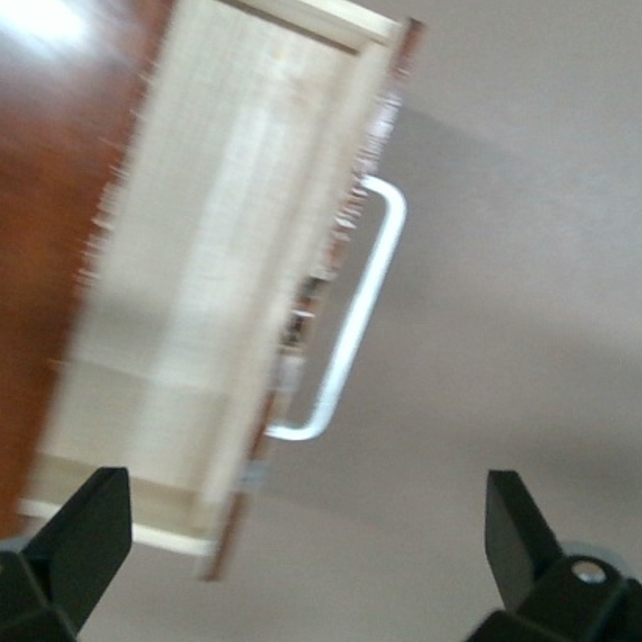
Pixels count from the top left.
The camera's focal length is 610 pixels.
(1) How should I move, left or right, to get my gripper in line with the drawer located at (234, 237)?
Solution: left
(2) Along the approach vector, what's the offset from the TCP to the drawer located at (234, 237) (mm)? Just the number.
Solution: 220
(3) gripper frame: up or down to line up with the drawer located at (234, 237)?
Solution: up
